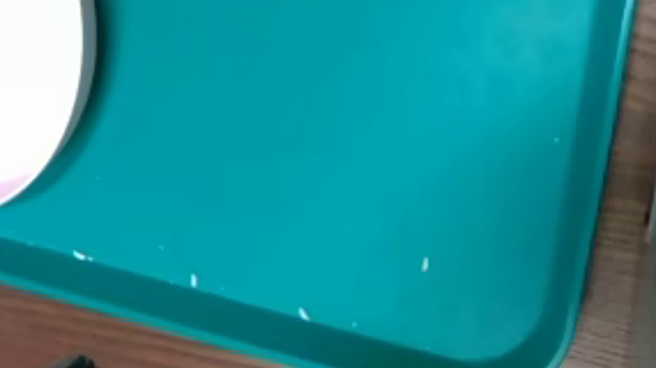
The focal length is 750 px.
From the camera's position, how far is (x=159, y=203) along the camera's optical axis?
36.0 cm

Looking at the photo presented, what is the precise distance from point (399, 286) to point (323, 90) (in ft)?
0.291

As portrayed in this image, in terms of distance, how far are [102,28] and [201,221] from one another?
0.100 meters

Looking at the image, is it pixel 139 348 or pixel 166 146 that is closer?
pixel 166 146

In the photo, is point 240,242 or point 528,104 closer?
point 528,104

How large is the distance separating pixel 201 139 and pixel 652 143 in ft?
0.634

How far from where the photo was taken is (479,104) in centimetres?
29.0

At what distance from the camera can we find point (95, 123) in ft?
1.201

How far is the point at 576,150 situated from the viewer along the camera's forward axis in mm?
277

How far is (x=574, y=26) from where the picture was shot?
26.9 cm

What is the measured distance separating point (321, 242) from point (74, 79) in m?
0.129

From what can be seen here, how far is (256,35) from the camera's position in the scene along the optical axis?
323 millimetres

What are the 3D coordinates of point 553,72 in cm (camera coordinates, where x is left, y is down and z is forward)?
(-8.6, -4.3, 27.6)

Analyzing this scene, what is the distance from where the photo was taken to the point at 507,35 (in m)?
0.280

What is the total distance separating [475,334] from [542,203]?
63mm

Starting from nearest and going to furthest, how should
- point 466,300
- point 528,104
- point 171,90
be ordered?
1. point 528,104
2. point 466,300
3. point 171,90

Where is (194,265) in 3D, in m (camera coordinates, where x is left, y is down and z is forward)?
(0.060, 0.037, 0.360)

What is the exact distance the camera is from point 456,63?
0.952 ft

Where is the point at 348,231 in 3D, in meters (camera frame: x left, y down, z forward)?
(-0.010, 0.020, 0.325)

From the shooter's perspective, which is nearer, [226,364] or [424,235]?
[424,235]

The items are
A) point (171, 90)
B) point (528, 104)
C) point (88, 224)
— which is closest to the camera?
point (528, 104)

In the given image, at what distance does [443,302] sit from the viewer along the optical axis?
31.4 cm

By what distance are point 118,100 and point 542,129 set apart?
195mm
